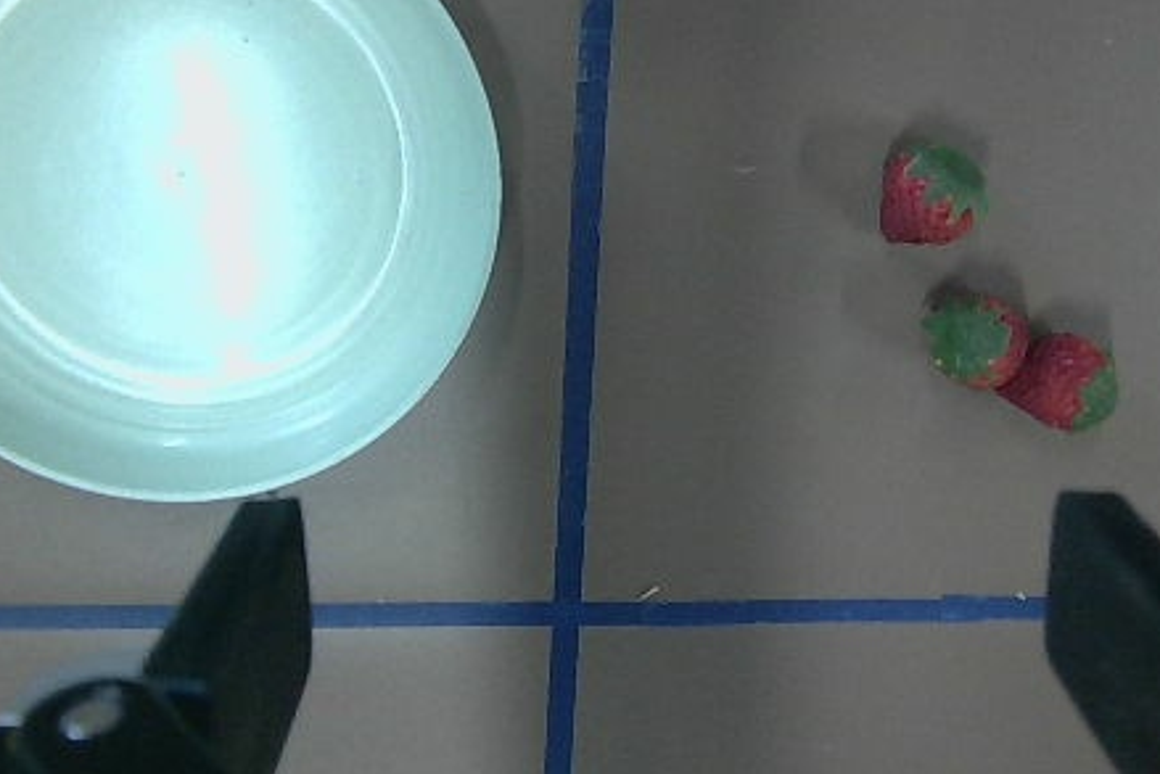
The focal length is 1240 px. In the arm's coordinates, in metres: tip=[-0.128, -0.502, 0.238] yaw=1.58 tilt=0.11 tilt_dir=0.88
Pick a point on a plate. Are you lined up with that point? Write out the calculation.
Plate: pixel (157, 165)
Spot straight below the gripper: (574, 142)
Error right in the picture ≈ -0.127 m
Error up in the picture ≈ -0.002 m
Picture right, in the arm's axes = (cos(yaw), sin(yaw)) = (cos(1.58), sin(1.58)) = (-0.009, 1.000)
Picture up, in the arm's axes = (-sin(yaw), cos(yaw)) = (-1.000, -0.009)
Move = error right × picture right + error up × picture up = -0.127 × (-0.009, 1.000) + (-0.002) × (-1.000, -0.009) = (0.003, -0.127) m
Goal = tip + move = (-0.128, -0.502) + (0.003, -0.127) = (-0.125, -0.629) m
Length of the move = √(0.003² + (-0.127)²) = 0.127 m
Lined up (within 0.02 m)? 0.127 ≥ 0.02, so no
